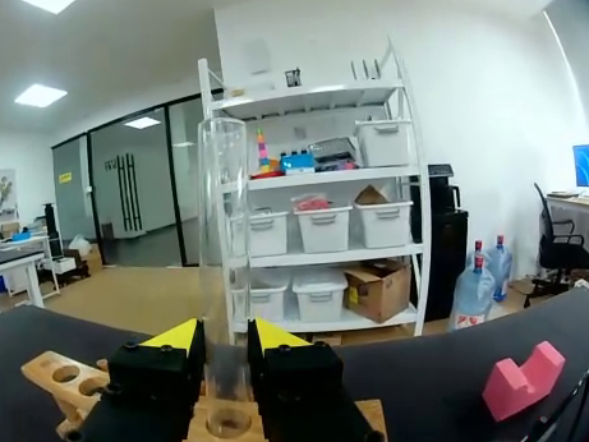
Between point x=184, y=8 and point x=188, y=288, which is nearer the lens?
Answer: Point x=184, y=8
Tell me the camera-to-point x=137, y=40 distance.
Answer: 194 centimeters
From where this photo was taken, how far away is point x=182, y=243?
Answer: 338 centimeters
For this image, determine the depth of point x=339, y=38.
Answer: 167 centimeters
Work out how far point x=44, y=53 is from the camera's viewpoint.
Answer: 141 centimeters
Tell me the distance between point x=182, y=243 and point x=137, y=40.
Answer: 262 centimeters
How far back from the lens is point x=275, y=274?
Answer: 172 centimeters
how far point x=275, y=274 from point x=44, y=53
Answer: 312 centimeters
